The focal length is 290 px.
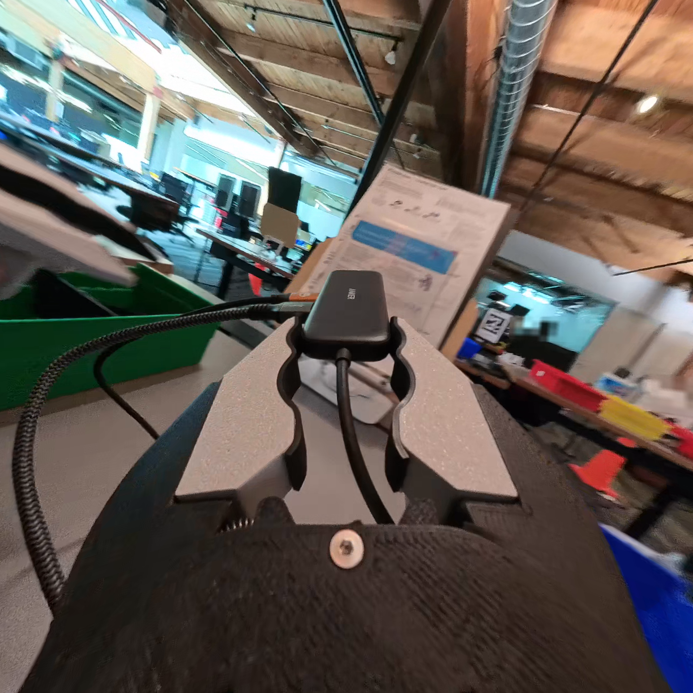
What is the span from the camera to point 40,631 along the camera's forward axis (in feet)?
0.56

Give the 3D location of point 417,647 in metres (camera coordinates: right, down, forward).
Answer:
(0.010, 0.041, 0.040)

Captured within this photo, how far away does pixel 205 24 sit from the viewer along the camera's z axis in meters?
4.25

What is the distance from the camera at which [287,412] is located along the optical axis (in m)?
0.08

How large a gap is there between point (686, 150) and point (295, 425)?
5.13 m

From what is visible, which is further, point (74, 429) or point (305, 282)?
point (305, 282)

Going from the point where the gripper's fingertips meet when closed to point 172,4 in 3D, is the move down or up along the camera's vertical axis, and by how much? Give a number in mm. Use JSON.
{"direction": "up", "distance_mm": 4801}

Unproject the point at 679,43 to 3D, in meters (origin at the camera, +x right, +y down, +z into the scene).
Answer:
(2.458, -2.240, 2.149)

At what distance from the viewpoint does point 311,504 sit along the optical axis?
0.33 metres

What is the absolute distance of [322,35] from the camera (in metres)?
3.92

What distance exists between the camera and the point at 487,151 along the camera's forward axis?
135.31 inches

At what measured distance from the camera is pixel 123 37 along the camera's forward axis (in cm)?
446.7

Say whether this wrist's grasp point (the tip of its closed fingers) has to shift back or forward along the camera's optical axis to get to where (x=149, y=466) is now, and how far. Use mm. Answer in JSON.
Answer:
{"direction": "back", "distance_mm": 86}

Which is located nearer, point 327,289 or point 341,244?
point 327,289

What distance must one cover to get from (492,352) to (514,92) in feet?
6.97

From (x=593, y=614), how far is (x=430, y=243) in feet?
1.93

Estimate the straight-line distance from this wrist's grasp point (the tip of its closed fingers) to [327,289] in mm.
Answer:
23

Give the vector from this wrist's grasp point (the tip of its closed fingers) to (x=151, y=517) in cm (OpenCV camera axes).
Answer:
(-3.8, 4.8, -9.5)

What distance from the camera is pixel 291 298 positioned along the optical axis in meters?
0.18

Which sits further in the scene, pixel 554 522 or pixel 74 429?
pixel 74 429

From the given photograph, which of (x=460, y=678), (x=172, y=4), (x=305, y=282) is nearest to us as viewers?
(x=460, y=678)

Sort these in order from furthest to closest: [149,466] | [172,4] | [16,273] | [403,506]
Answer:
[172,4], [403,506], [16,273], [149,466]

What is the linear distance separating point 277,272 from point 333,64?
4.33m

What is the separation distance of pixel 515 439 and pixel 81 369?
0.42 metres

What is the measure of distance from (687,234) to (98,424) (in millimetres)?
6458

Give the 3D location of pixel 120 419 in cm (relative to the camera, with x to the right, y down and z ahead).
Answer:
(-25.4, 8.2, 32.6)

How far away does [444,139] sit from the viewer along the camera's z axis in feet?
10.24
